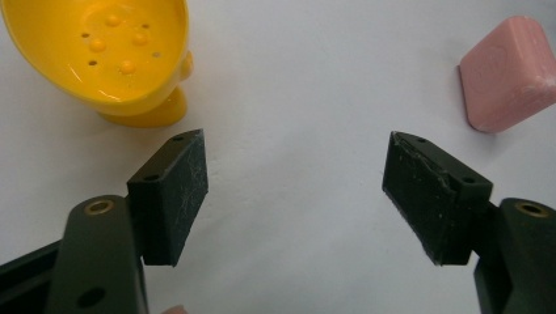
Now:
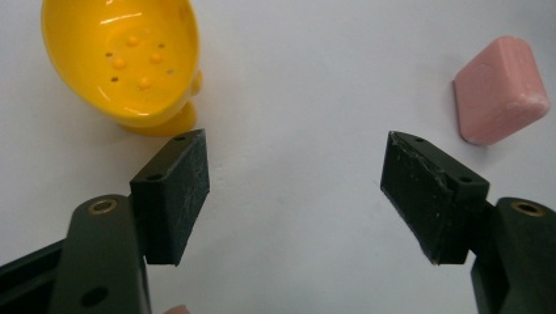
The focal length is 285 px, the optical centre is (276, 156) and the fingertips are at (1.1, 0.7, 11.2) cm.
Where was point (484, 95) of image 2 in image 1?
[494, 79]
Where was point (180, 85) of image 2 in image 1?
[167, 68]
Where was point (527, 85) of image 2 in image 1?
[543, 67]
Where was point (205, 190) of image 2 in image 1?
[203, 190]
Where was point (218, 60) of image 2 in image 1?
[209, 44]
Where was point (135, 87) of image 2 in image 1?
[117, 71]
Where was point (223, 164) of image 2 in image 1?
[218, 156]
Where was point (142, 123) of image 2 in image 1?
[125, 110]
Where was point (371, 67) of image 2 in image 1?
[373, 51]
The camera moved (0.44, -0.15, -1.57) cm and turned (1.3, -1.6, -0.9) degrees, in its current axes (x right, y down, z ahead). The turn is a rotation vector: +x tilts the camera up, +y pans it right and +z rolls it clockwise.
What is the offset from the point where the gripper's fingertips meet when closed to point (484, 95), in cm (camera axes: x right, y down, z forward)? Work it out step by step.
In image 1: (494, 79)
Lens distortion: small
With the camera's turn undone = (494, 79) rotated by (-1.3, 1.6, 0.9) degrees = (507, 88)
Disparity in x = 507 - 484 = 23 px
Pixels from centre = 507 - 276 = 231 px
Depth = (focal length × move right - pixels from centre × move ahead) / disparity = (285 × 0.44 - 231 × (-1.57)) / 23 = (125.4 - (-362.67)) / 23 = 488.07 / 23 = 21.2 cm
Right of the camera ≈ 15.7 cm
Down from the camera ≈ -4.6 cm
Offset = (right, down, depth) - fingertips = (15.7, -4.6, 21.2) - (1.1, 0.7, 11.2) = (14.6, -5.3, 10.0) cm
If I closed now, would that point be between the fingertips? no
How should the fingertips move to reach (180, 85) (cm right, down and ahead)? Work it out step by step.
In image 1: (167, 68)
Lens distortion: small
With the camera's turn undone = (167, 68) rotated by (-1.3, 1.6, 0.9) degrees = (178, 74)
Disparity in y = 74 - 85 = -11 px
Pixels from centre = 74 - 156 = -82 px
Depth = (focal length × move down - pixels from centre × move ahead) / disparity = (285 × (-0.15) - (-82) × (-1.57)) / (-11) = (-42.75 - 128.74) / (-11) = -171.49 / (-11) = 15.6 cm
Right of the camera = (x - centre x) × depth / focal length = (180 - 276) × 15.6 / 285 = -5.3 cm
Down from the camera = (y - centre y) × depth / focal length = (85 - 156) × 15.6 / 285 = -3.9 cm
Offset = (right, down, depth) - fingertips = (-5.3, -3.9, 15.6) - (1.1, 0.7, 11.2) = (-6.4, -4.6, 4.4) cm
If I closed now, would that point be between the fingertips? no
